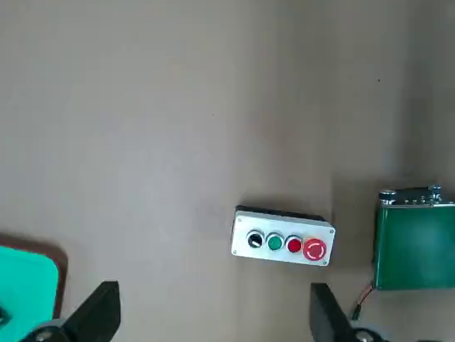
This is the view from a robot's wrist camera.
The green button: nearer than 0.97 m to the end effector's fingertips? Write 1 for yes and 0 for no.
1

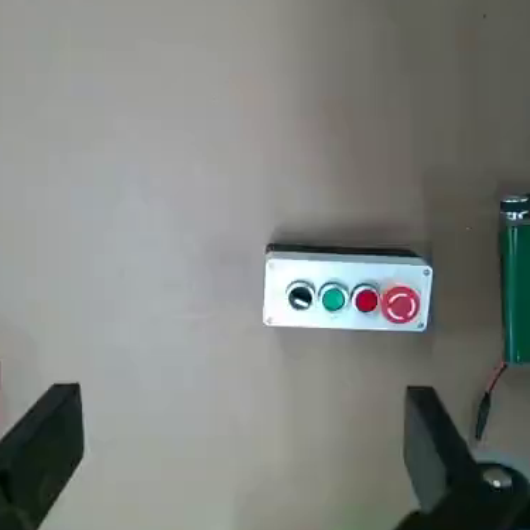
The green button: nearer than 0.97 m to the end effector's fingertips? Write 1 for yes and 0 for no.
1

